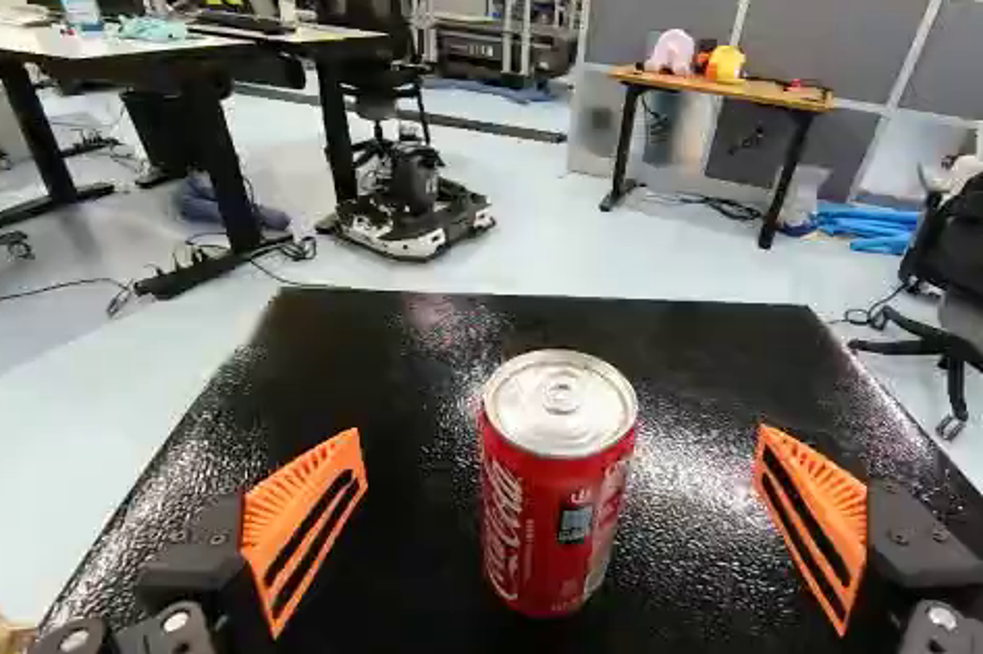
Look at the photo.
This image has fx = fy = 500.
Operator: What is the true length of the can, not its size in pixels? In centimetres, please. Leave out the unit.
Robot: 11.3
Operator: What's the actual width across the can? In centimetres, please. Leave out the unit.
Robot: 5.2
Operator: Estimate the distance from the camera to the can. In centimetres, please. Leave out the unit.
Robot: 17.5
